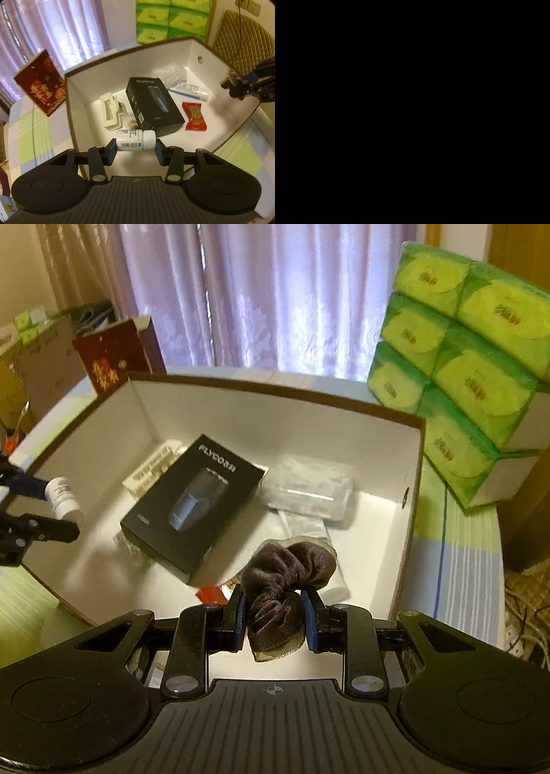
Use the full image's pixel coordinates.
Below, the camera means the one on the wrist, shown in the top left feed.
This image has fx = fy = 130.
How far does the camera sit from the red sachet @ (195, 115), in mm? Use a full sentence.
The estimated depth of the red sachet @ (195, 115) from the camera is 260 mm.
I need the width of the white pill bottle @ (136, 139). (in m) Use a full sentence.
The white pill bottle @ (136, 139) is roughly 0.025 m across.
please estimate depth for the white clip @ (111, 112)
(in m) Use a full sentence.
The white clip @ (111, 112) is at a depth of 0.278 m.
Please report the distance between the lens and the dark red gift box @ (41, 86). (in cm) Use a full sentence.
The range from the camera to the dark red gift box @ (41, 86) is 24.3 cm.
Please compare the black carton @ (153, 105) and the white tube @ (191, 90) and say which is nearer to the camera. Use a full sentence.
Of the two, the black carton @ (153, 105) and the white tube @ (191, 90), the one nearest the camera is the black carton.
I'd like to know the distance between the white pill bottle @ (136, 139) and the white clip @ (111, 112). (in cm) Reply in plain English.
Straight-line distance, the white pill bottle @ (136, 139) to the white clip @ (111, 112): 14.9 cm.
